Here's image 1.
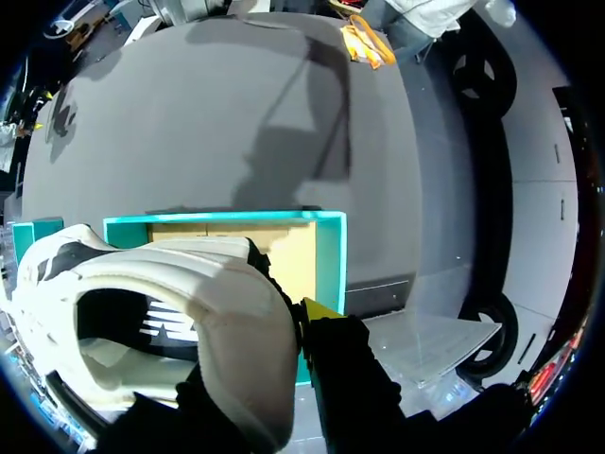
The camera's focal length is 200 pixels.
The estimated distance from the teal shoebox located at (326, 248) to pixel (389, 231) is 19.1 centimeters.
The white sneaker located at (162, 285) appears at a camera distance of 6.8 centimeters.
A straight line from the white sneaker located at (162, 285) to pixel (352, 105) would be 47.9 centimeters long.
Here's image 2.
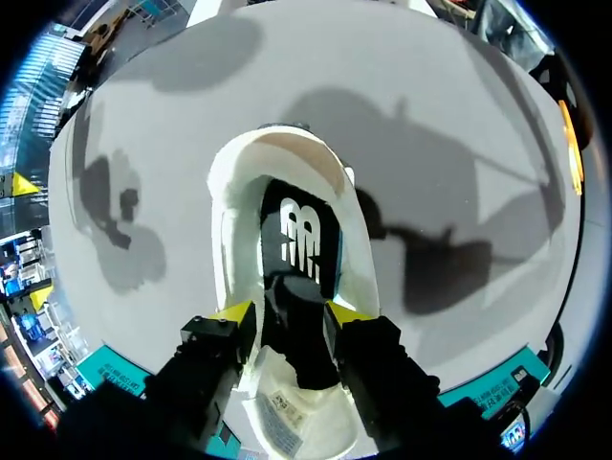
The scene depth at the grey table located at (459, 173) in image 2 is 15.3 centimeters.
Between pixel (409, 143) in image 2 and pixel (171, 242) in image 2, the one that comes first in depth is pixel (409, 143) in image 2.
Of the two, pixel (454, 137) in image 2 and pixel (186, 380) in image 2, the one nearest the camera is pixel (186, 380) in image 2.
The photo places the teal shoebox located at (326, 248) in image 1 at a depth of 32.8 centimeters.
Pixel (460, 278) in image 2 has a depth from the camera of 17.0 centimeters.
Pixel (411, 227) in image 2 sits 16.9 centimeters from the camera.
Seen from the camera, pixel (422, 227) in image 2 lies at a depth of 16.7 centimeters.
